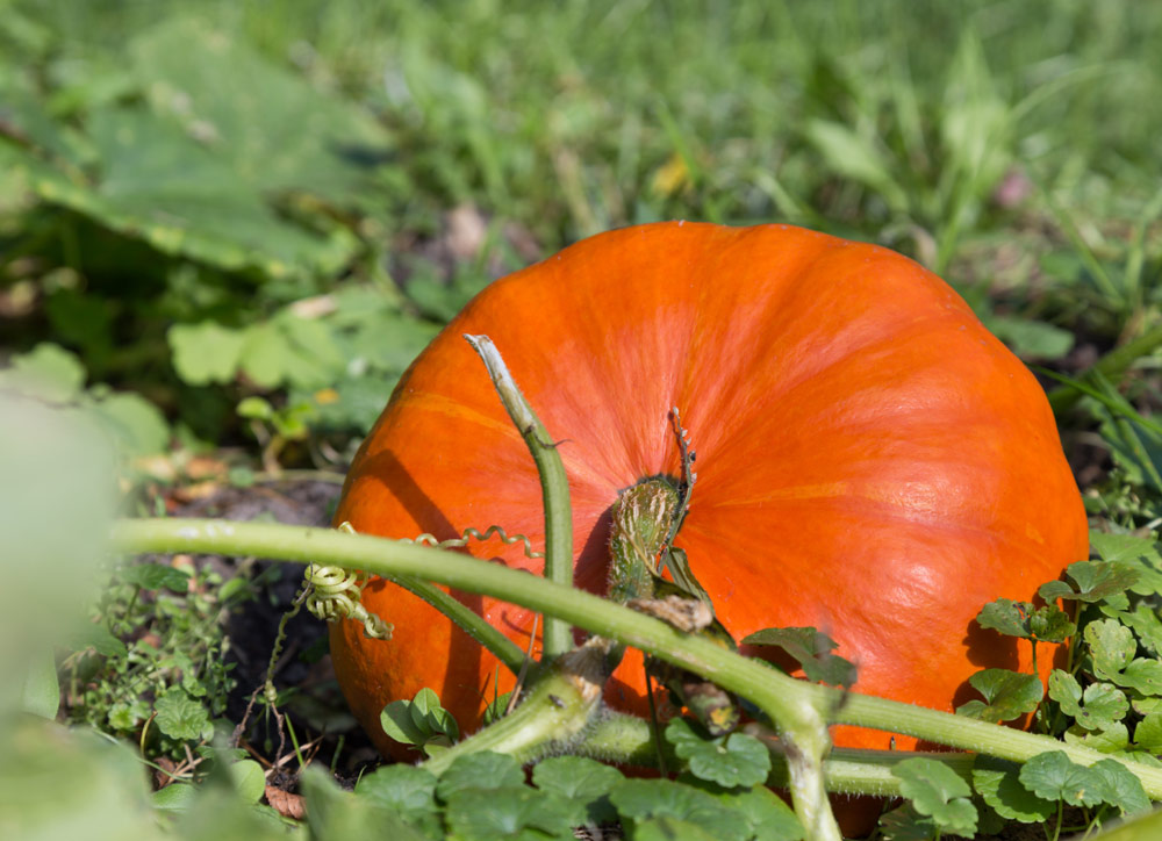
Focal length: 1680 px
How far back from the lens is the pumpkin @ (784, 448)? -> 65.0 centimetres from the camera.
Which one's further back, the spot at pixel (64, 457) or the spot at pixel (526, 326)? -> That would be the spot at pixel (526, 326).
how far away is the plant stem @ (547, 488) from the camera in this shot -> It's roughly 59.8 centimetres from the lens.
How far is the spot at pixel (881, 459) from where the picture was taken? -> About 63.8 centimetres from the camera.
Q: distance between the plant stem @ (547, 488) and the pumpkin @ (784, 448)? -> roughly 10.5 centimetres
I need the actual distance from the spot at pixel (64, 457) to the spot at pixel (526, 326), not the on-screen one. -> Estimated: 25.2 centimetres.
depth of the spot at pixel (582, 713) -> 58.8 centimetres, roughly.
